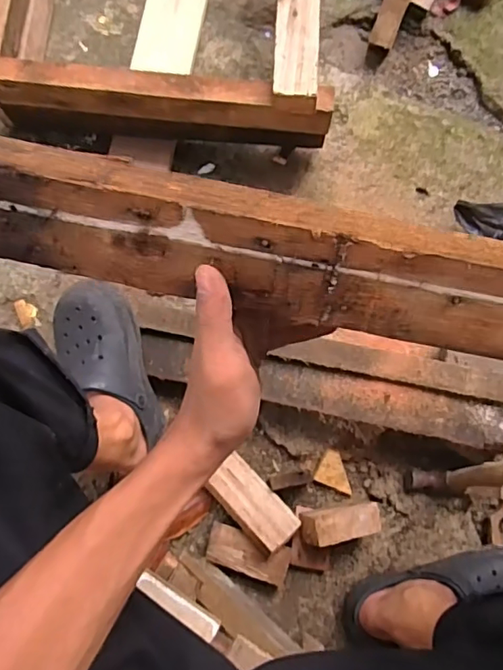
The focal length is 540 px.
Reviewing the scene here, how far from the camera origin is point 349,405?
0.729 m

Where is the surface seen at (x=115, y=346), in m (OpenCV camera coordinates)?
(-0.183, 0.016, 0.729)

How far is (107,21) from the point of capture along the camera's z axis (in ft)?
3.078

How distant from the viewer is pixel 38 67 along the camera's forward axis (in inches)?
30.54

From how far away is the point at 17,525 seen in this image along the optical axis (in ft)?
1.229

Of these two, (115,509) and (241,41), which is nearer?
(115,509)

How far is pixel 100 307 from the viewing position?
0.724m

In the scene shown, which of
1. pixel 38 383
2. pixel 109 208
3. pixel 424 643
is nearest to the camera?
pixel 109 208

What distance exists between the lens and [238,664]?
1.678 ft

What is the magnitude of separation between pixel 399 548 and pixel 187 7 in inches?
37.17

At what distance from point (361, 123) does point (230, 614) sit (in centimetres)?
76.8

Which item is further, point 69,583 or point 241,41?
point 241,41

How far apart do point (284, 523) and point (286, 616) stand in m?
0.143

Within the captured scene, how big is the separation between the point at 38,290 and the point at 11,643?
0.624m

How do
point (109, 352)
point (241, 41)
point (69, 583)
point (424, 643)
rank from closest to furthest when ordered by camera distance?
1. point (69, 583)
2. point (424, 643)
3. point (109, 352)
4. point (241, 41)

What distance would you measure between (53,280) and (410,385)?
1.824ft

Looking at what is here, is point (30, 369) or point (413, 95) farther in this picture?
point (413, 95)

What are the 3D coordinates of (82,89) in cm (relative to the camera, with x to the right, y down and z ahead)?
(-23.8, -34.7, 76.7)

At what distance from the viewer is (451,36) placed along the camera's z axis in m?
0.956

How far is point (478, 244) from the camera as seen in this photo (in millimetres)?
305

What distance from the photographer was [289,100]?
28.21 inches

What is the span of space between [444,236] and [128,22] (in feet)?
2.828

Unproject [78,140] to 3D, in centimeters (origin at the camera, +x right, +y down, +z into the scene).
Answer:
(-28.7, -32.2, 90.0)
